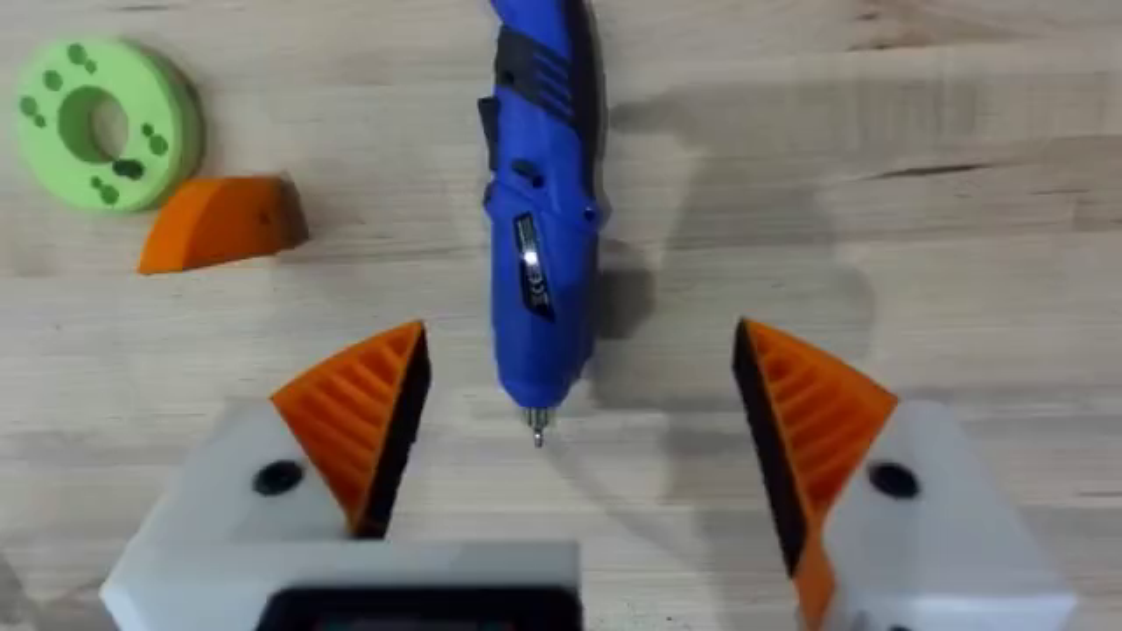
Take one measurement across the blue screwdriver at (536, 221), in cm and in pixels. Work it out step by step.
True size ≈ 5.3 cm
Edges: (489, 222), (602, 221)
Apparent size = √((602 − 489)² + (222 − 221)²) = 113 px
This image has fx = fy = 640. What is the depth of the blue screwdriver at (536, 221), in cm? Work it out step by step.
Distance = focal length × true size ÷ apparent size = 640 × 5.3 ÷ 113 = 30.0 cm
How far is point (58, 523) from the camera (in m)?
0.39
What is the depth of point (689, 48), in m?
0.31
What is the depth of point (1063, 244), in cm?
31.5
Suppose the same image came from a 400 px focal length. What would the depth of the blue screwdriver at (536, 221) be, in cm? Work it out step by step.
Distance = focal length × true size ÷ apparent size = 400 × 5.3 ÷ 113 = 18.8 cm
